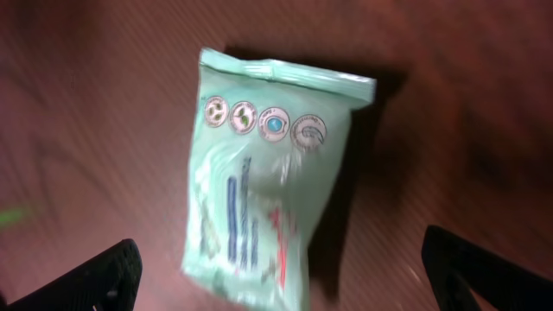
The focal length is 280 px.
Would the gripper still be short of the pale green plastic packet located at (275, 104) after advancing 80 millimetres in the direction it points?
No.

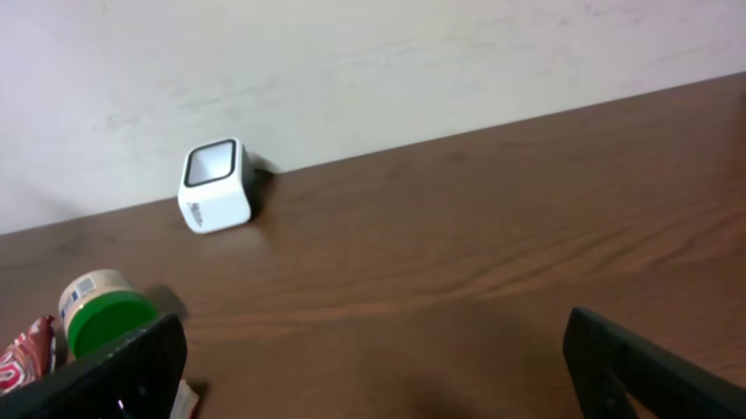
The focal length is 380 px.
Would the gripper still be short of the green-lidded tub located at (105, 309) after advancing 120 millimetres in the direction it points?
Yes.

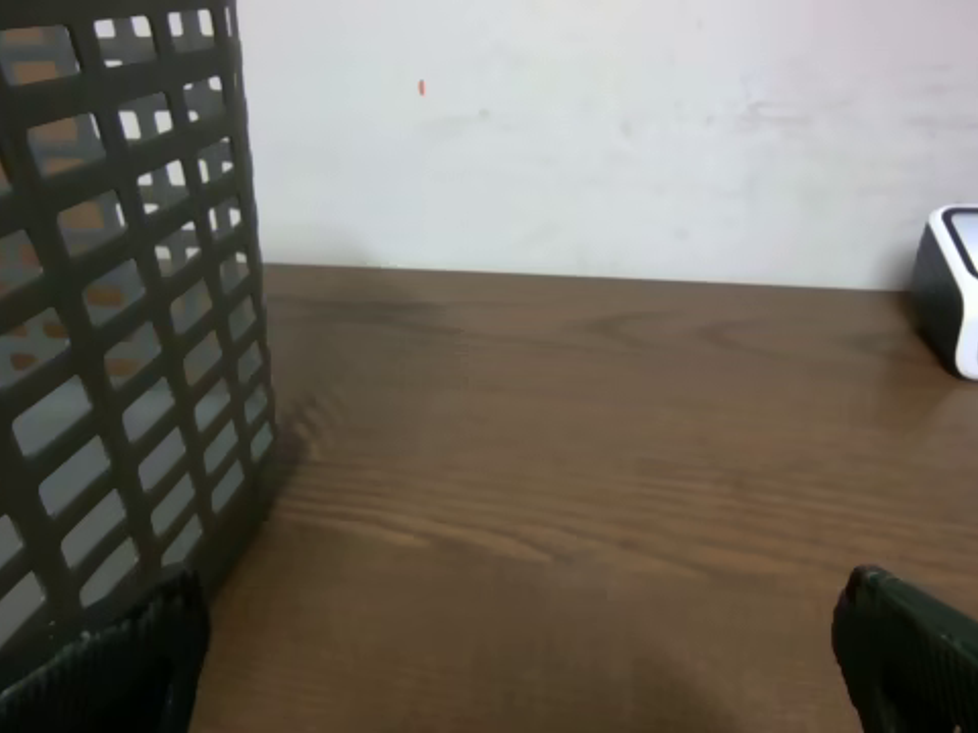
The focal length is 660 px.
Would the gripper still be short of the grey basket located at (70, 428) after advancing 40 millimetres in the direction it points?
Yes.

